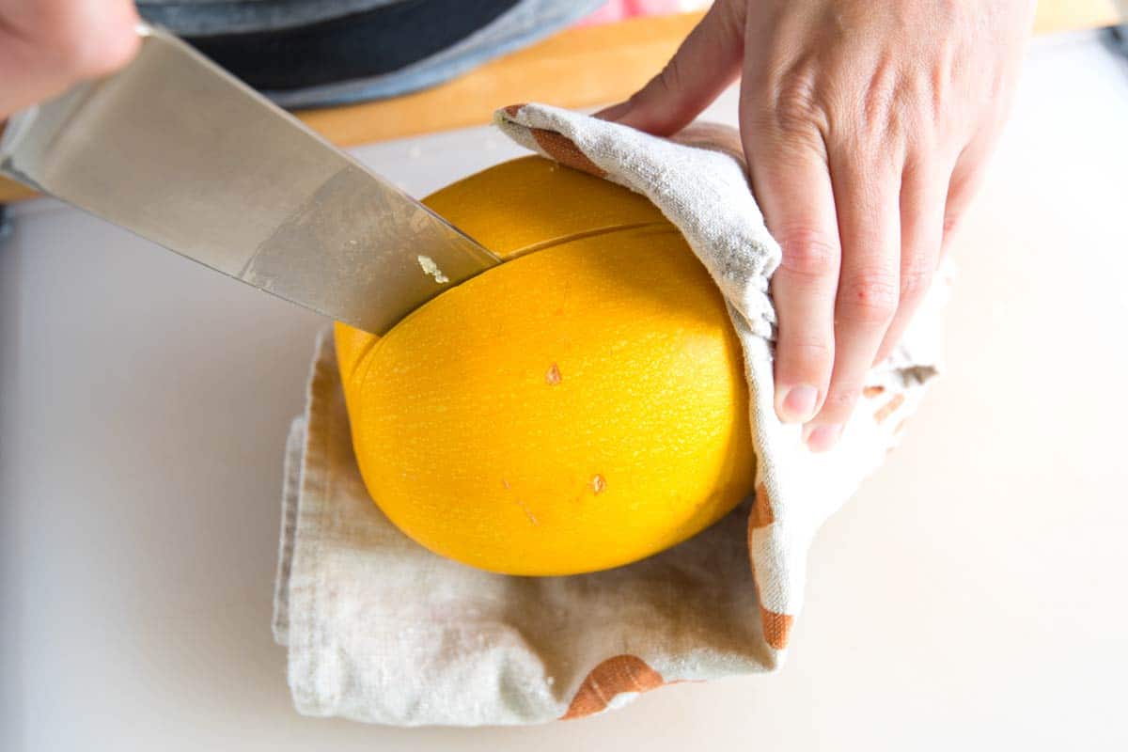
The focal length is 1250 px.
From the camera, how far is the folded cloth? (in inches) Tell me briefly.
Roughly 16.8 inches.

